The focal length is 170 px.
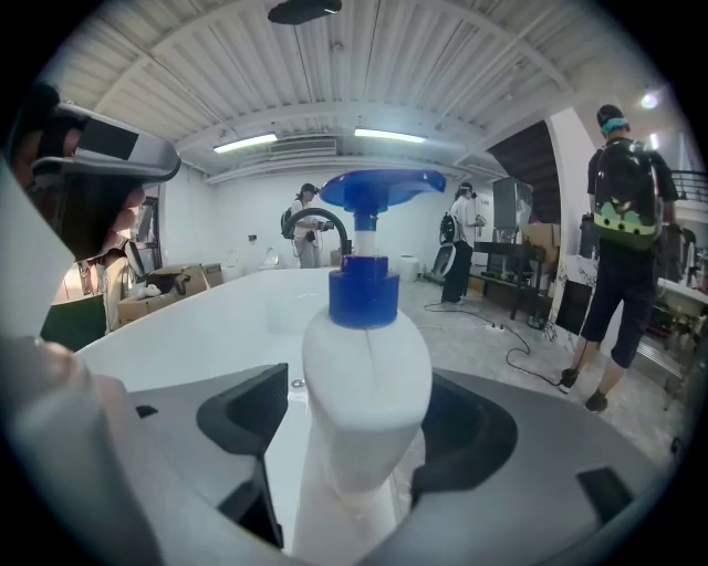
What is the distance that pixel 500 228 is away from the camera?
1952 millimetres

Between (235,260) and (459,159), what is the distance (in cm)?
531.2

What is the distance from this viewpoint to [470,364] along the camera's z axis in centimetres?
94.7

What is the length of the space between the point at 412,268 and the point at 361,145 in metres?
2.79

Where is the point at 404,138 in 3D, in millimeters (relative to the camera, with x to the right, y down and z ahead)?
(844, -2372, 2067)

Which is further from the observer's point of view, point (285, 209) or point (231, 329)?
point (285, 209)

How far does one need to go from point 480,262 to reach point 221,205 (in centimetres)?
701.2

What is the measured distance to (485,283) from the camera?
7.789 ft

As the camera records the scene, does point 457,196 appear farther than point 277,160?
No

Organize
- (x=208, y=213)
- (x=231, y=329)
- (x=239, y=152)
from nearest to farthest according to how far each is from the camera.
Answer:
(x=231, y=329)
(x=239, y=152)
(x=208, y=213)

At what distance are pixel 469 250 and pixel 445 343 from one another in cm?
138.4

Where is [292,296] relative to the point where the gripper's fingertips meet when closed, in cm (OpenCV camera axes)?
(-44.2, 1.6, 113.4)

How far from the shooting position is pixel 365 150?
303.8 centimetres

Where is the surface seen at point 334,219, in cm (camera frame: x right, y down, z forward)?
(-5.2, -21.7, 50.5)

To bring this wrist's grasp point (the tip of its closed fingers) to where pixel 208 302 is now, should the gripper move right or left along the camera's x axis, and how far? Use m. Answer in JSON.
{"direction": "left", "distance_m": 0.686}

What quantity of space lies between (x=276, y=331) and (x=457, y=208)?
2.41 metres

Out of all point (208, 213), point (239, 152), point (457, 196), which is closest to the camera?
point (457, 196)

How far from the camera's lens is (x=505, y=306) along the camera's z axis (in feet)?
6.10

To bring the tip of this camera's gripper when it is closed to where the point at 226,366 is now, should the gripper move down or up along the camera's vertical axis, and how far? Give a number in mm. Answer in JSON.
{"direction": "down", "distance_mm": 365}

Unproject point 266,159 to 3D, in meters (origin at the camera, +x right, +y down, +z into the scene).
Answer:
(-1.752, -2.645, 2.727)

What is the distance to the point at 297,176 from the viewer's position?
3.19 m

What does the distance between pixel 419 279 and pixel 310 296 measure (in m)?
3.04

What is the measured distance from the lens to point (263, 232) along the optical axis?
136.57 inches

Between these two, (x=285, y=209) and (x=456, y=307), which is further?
(x=285, y=209)

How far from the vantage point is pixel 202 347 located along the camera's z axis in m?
0.59

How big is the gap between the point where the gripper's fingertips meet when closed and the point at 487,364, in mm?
1341

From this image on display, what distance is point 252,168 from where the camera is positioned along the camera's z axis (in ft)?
8.97
